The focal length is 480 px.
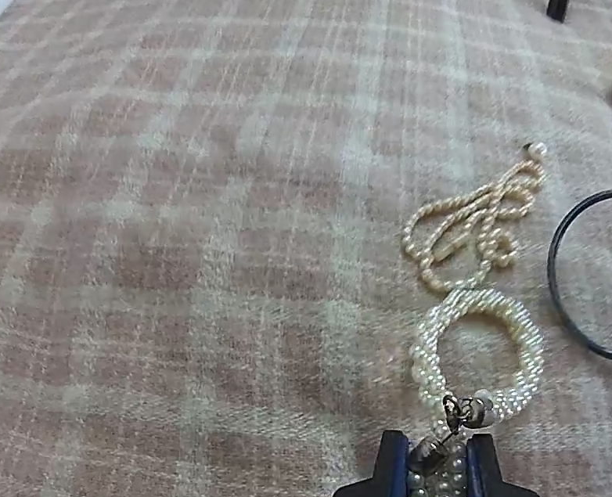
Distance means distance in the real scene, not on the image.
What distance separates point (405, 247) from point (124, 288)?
11.0cm

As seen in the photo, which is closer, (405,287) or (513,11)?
(405,287)

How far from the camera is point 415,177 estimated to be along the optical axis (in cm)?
20.5

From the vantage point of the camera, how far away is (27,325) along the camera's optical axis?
0.17 meters

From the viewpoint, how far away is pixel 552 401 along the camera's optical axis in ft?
0.48

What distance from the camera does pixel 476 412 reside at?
0.11 metres

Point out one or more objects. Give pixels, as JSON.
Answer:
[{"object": "thick white pearl necklace", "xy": [477, 347]}]

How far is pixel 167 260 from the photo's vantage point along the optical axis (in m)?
0.18

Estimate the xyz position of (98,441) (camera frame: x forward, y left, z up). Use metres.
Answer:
(0.146, 0.075, -0.061)

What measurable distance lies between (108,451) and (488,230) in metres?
0.17

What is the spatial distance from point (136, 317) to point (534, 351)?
14.6 cm

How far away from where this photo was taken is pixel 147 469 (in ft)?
0.46

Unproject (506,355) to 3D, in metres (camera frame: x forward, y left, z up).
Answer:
(0.157, -0.071, -0.038)

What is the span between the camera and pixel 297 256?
7.17 inches

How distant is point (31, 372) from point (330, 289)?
12.2cm

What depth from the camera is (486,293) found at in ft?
0.55

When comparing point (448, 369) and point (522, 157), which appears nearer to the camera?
point (448, 369)

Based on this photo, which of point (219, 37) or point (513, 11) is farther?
point (513, 11)
